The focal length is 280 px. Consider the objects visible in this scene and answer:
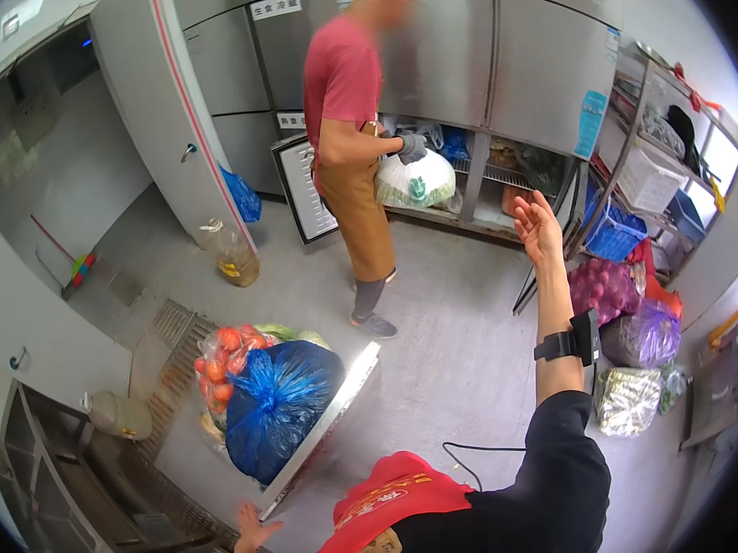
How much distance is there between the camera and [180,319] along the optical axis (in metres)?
1.71

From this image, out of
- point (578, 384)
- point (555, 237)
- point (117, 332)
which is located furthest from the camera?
point (117, 332)

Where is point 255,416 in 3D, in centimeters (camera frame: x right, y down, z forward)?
(-29.1, 37.7, 64.3)

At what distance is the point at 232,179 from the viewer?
1540 mm

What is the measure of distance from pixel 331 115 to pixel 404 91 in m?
1.27

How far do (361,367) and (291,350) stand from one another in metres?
0.21

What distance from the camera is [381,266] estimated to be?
1133 millimetres

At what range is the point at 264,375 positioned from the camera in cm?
69.8

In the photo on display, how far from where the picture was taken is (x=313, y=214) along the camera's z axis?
1.65 metres

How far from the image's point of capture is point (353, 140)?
64.0cm

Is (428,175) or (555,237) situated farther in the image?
(428,175)

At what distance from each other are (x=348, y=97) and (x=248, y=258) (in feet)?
4.38

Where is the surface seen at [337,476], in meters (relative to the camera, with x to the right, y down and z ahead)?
(-0.132, 1.008, 1.162)

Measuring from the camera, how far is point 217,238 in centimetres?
148.1

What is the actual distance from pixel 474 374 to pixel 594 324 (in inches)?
50.38

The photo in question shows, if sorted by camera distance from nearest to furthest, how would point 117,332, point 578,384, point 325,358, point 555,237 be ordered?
point 578,384, point 555,237, point 325,358, point 117,332

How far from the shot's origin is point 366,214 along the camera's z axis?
3.106ft

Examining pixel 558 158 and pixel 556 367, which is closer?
pixel 556 367

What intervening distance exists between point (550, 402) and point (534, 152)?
5.104 ft

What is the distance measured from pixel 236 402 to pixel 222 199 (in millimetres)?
1198

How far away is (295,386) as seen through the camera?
27.94 inches

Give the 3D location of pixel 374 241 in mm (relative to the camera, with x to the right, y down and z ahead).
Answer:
(20, -127, 1031)

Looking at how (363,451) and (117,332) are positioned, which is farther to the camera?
(117,332)
